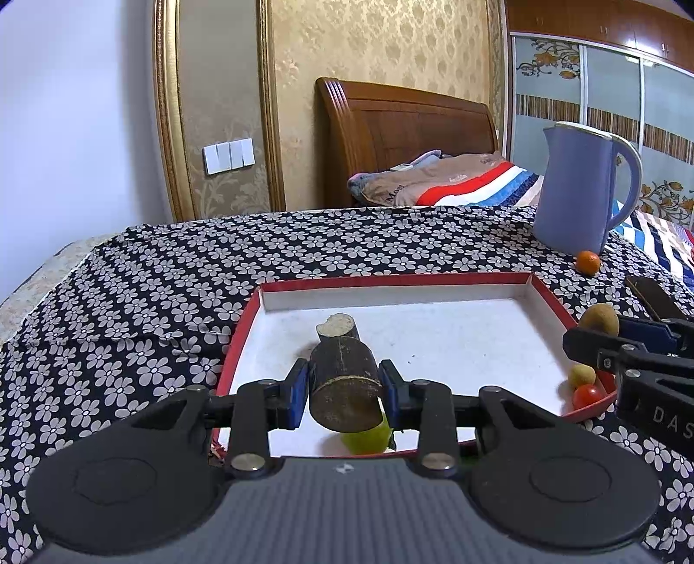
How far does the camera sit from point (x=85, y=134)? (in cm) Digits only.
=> 63
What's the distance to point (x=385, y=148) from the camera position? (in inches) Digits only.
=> 53
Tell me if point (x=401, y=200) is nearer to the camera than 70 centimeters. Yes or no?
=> No
